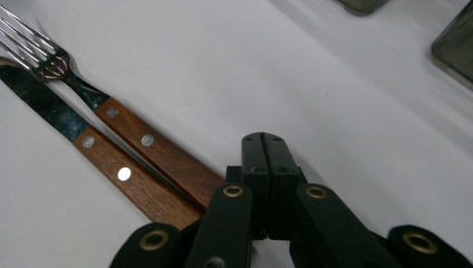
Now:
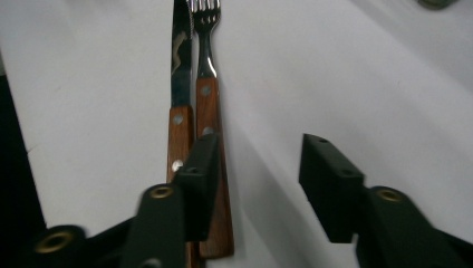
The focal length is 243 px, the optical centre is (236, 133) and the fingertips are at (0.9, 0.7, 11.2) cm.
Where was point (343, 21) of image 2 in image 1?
[268, 30]
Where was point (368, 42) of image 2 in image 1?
[295, 52]
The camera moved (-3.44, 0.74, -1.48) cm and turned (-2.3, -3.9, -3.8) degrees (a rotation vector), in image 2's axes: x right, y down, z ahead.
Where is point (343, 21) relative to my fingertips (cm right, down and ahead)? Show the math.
In image 1: (268, 30)
Lens distortion: small
Corrected for the turn = (268, 30) rotated by (2.3, 3.9, 3.8) degrees = (293, 20)
Shift in x = 293 - 343 = -50 px
Pixels from centre = 293 - 236 = 57 px
Depth = (focal length × move right - pixels from centre × move ahead) / shift = (243 × (-3.44) - 57 × (-1.48)) / (-50) = (-835.92 - (-84.36)) / (-50) = -751.56 / (-50) = 15.0 cm
Right of the camera = (x - centre x) × depth / focal length = (343 - 236) × 15.0 / 243 = 6.6 cm
Down from the camera = (y - centre y) × depth / focal length = (21 - 133) × 15.0 / 243 = -6.9 cm
From the fingertips = (right, down, depth) - fingertips = (6.6, -6.9, 15.0) - (0.9, 0.7, 11.2) = (5.7, -7.6, 3.8) cm
Is that point where the fingertips would close? no
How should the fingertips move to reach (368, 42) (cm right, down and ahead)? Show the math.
In image 1: (295, 52)
Lens distortion: small
Corrected for the turn = (295, 52) rotated by (2.3, 3.9, 3.8) degrees = (320, 44)
Shift in x = 320 - 368 = -48 px
Pixels from centre = 320 - 236 = 84 px
Depth = (focal length × move right - pixels from centre × move ahead) / shift = (243 × (-3.44) - 84 × (-1.48)) / (-48) = (-835.92 - (-124.32)) / (-48) = -711.6 / (-48) = 14.8 cm
Right of the camera = (x - centre x) × depth / focal length = (368 - 236) × 14.8 / 243 = 8.0 cm
Down from the camera = (y - centre y) × depth / focal length = (42 - 133) × 14.8 / 243 = -5.5 cm
From the fingertips = (right, down, depth) - fingertips = (8.0, -5.5, 14.8) - (0.9, 0.7, 11.2) = (7.1, -6.2, 3.6) cm
Is that point where the fingertips would close? no
